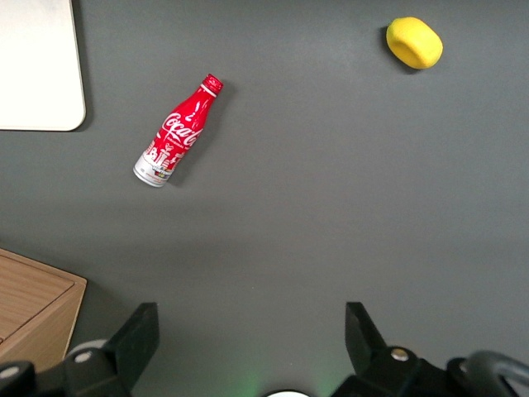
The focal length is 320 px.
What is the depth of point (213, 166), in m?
0.518
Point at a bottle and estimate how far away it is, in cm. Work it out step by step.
Pixel: (180, 130)
Opposite edges: (145, 182), (216, 78)
Size in pixels = √((216 − 145)² + (182 − 78)²) = 126 px
Actual size ≈ 18.8 cm
Distance from the camera = focal length × actual size ÷ size in pixels = 320 × 18.8 ÷ 126 = 47.7 cm
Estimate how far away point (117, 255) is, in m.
0.559
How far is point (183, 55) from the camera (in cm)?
47.6
